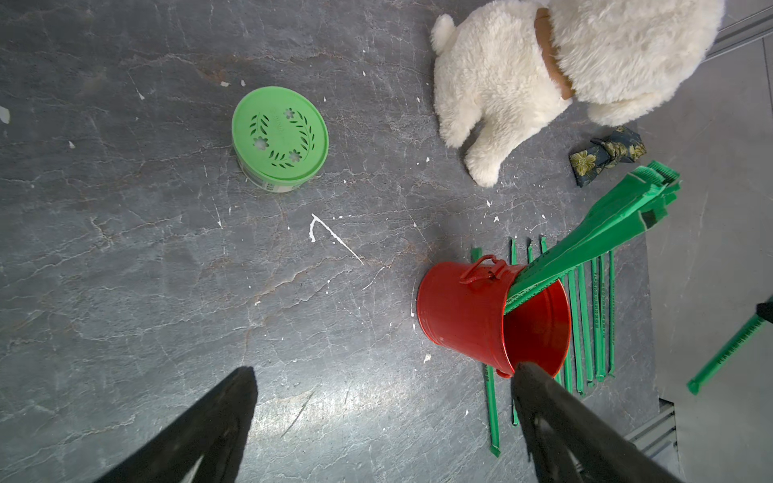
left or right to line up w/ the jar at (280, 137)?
Left
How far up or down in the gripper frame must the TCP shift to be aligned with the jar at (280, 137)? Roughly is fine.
6 cm up
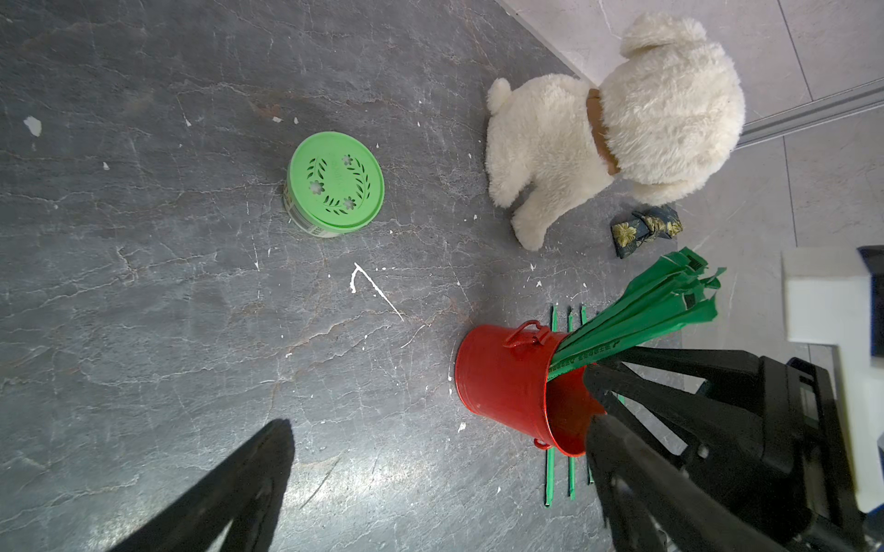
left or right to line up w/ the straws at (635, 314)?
Right
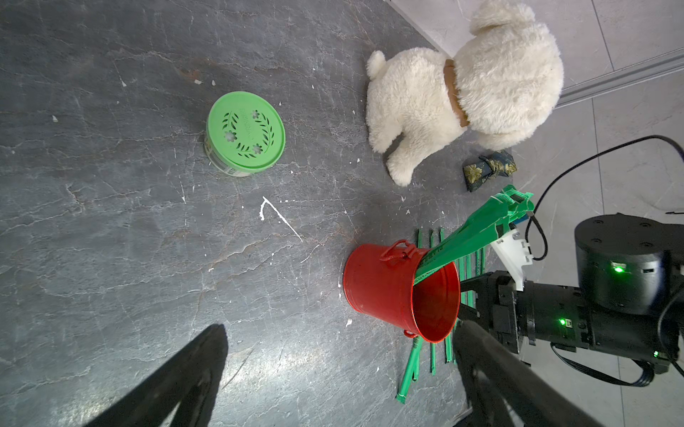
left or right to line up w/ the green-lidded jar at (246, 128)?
Left
